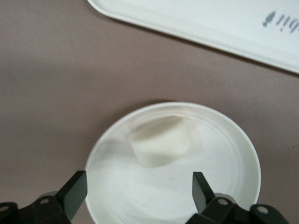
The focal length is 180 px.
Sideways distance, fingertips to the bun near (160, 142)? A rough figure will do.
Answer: From here, 2 centimeters right.
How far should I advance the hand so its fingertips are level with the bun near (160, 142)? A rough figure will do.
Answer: Approx. 5 centimeters.
